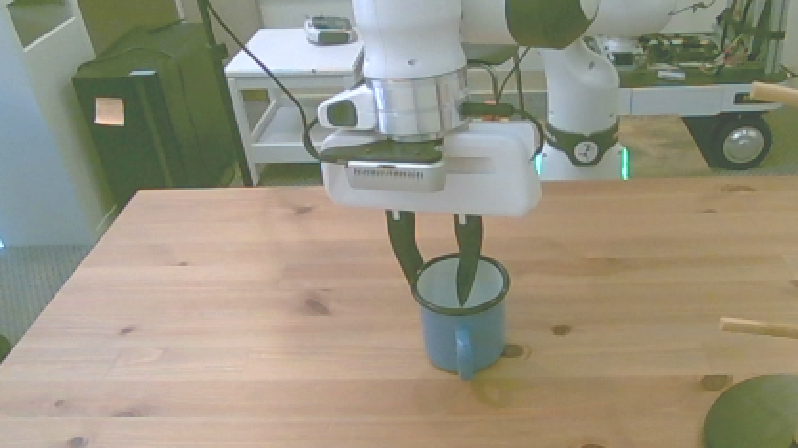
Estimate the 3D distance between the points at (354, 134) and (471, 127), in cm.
10.4
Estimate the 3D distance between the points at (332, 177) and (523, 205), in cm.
18.3
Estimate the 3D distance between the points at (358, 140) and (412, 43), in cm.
11.0
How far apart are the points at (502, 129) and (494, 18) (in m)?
0.095
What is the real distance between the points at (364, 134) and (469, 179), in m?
0.099
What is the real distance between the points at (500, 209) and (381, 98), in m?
0.136
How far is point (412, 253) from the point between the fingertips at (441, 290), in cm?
4.5
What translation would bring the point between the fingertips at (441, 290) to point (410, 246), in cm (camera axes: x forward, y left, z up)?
-1.5, 2.8, 4.3
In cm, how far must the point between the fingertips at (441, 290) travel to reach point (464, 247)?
6.5
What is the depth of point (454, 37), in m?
0.608
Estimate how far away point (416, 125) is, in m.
0.612
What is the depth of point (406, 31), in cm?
58.1
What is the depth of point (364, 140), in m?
0.653
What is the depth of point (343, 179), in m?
0.689
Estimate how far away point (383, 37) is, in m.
0.588
